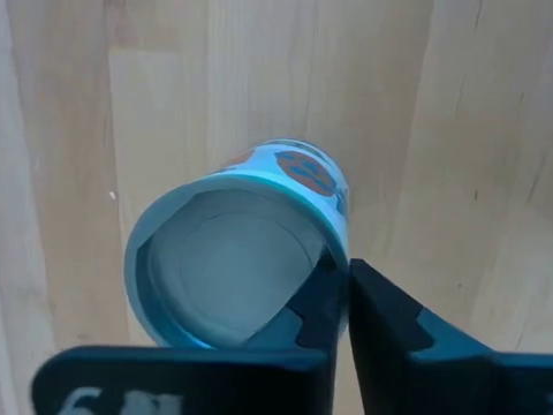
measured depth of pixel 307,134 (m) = 0.16
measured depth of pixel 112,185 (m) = 0.19
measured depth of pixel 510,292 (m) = 0.17
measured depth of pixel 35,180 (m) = 0.19
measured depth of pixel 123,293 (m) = 0.21
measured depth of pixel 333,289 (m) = 0.08
